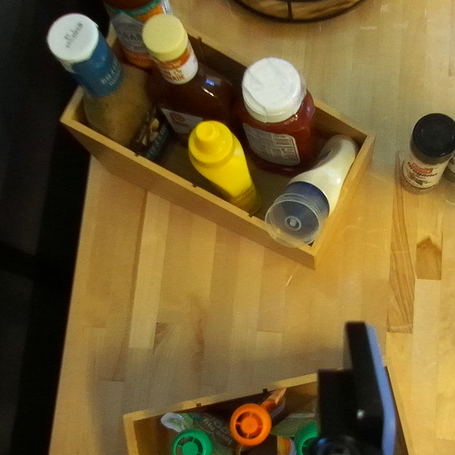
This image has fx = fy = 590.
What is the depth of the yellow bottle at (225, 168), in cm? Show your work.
True size ≈ 3.9 cm
Edge pixels: (211, 181), (243, 153)
Size in the image = √((243 - 211)² + (181 - 153)²) = 43 px
Depth = focal length × true size / size in the image = 590 × 3.9 / 43 = 53.5 cm
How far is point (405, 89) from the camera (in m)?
0.678
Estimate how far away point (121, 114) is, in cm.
55.0
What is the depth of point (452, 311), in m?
0.634
